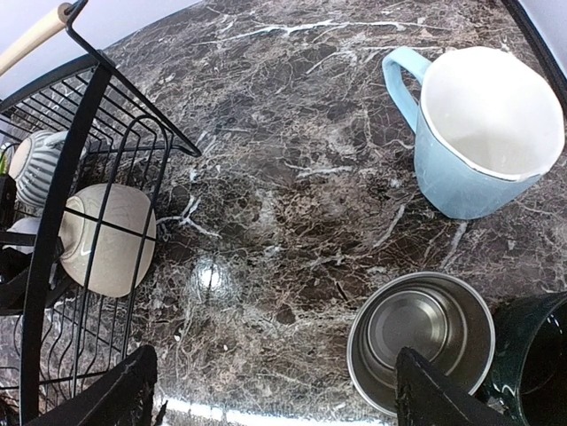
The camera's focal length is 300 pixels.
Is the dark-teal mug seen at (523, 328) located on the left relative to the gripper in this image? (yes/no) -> No
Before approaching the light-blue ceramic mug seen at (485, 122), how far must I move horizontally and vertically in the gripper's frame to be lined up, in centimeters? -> 14.2 centimeters right and 7.2 centimeters up
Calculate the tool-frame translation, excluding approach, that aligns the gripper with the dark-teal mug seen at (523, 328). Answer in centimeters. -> 13.9 centimeters right and 2.4 centimeters down
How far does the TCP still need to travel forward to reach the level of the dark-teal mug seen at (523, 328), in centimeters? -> About 2.2 centimeters
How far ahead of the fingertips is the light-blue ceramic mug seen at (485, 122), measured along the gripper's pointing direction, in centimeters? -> About 11.6 centimeters
